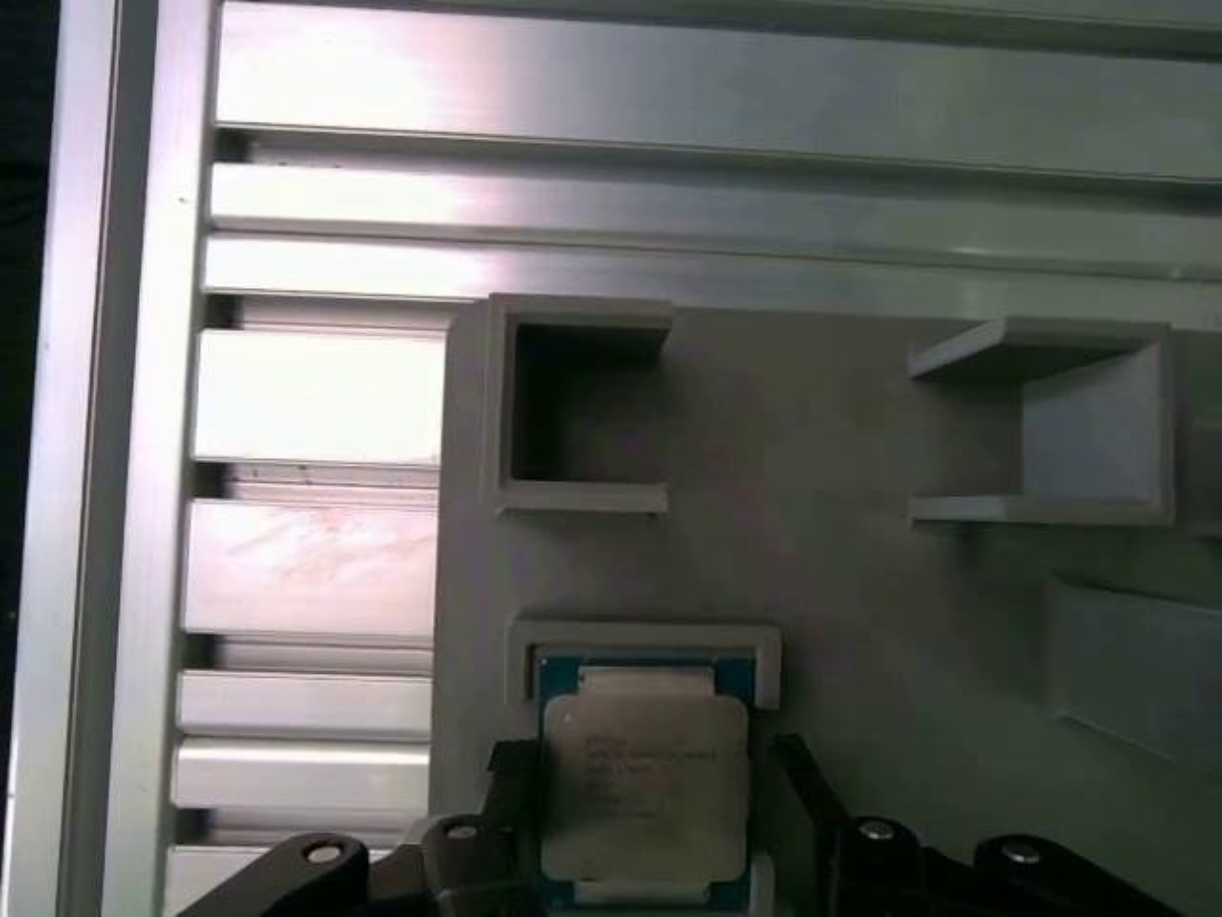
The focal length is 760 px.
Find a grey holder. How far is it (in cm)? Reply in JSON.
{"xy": [1093, 381], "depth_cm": 15.3}
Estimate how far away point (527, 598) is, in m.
0.171
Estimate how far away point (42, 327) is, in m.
0.177
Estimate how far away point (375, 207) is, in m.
0.181
